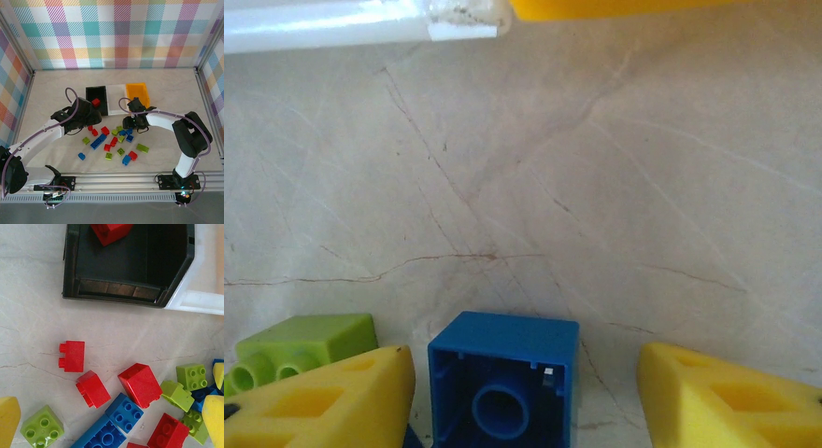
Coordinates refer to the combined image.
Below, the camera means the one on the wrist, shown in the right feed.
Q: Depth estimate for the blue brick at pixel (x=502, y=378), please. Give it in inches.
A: 3.2 in
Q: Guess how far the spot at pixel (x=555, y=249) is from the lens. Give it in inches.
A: 3.7 in
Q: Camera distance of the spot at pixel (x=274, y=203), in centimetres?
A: 11.4 cm
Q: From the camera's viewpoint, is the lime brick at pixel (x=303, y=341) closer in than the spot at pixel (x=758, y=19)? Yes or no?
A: no
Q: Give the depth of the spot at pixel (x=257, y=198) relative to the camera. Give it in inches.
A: 4.6 in
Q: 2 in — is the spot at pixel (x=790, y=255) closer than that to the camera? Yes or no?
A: no
